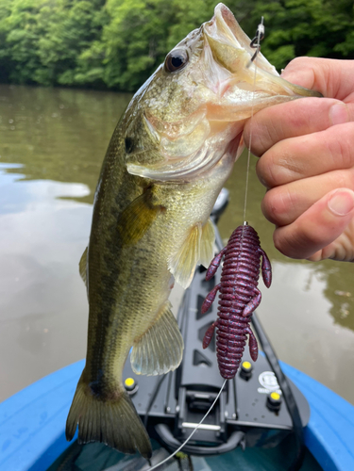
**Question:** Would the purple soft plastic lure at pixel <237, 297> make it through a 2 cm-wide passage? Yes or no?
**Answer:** No

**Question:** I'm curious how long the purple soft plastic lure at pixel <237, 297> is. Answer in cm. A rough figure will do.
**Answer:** 9 cm

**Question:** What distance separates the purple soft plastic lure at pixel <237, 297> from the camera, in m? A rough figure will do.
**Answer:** 0.26 m

